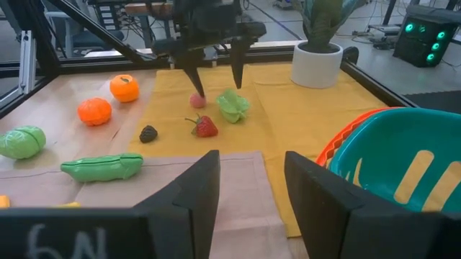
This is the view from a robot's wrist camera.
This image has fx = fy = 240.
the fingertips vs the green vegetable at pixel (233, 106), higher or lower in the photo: Lower
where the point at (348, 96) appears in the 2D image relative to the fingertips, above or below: Above
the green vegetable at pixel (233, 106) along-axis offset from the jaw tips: 27.6 cm
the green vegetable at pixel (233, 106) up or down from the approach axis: Down
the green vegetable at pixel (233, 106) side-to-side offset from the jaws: Left: 0.4 cm
